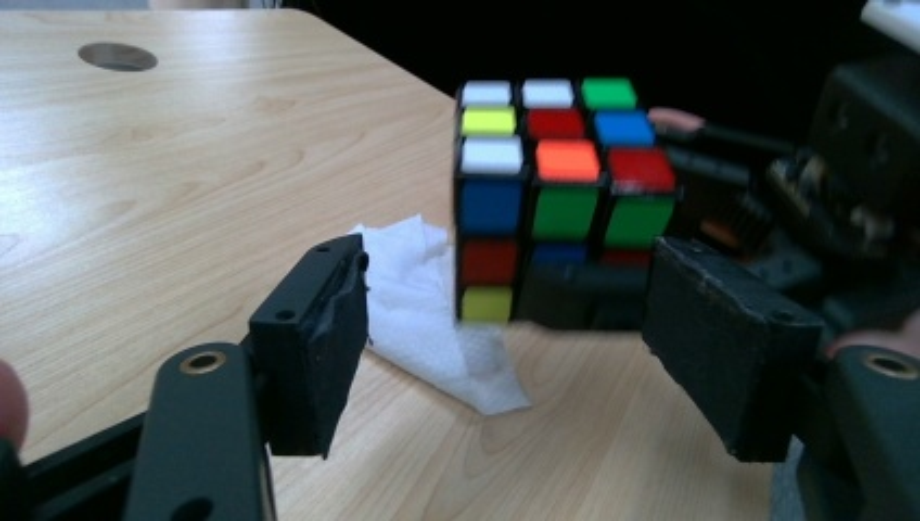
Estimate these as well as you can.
Does the cube at (554,196) stay within the width that fits between gripper fingers opened to 5in?
a: No b: Yes
b
Relative to where the crumpled white tissue at (435,315) is in the frame, is the cube at (554,196) up or down?
a: up b: down
a
Which way, closer to the camera or farther from it, must the crumpled white tissue at (435,315) be carried to arrive at the cube at (554,196)?
a: farther b: closer
b
